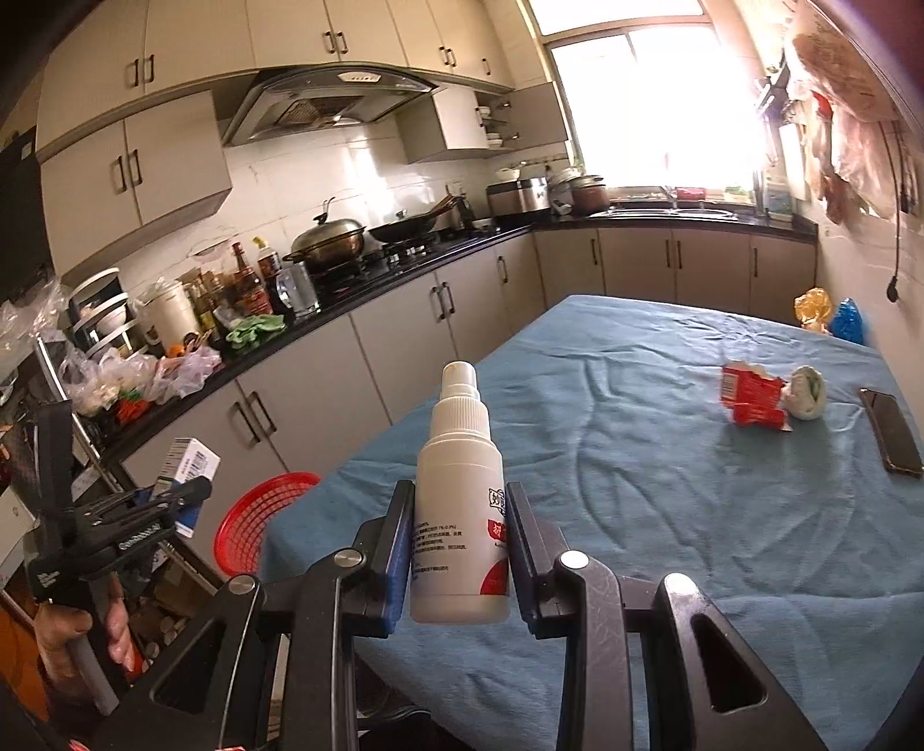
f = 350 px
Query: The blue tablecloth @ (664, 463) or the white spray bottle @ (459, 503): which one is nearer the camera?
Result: The white spray bottle
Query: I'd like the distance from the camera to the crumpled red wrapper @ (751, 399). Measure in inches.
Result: 11.4 inches
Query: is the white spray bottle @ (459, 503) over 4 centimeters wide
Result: No
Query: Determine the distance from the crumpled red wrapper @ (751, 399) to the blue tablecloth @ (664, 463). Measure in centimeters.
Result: 14.5 centimeters
